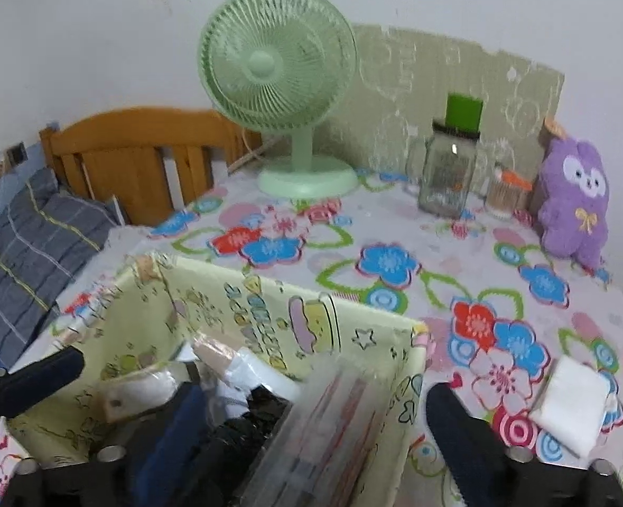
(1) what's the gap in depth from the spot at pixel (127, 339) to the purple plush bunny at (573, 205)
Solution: 17.9 cm
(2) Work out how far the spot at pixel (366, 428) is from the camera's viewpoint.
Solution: 13.6 cm
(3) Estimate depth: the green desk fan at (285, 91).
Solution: 37.3 cm
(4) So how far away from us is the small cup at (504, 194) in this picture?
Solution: 46.2 cm
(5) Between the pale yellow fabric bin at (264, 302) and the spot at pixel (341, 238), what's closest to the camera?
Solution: the pale yellow fabric bin at (264, 302)
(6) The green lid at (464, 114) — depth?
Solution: 38.3 cm
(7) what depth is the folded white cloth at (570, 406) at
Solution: 18.3 cm
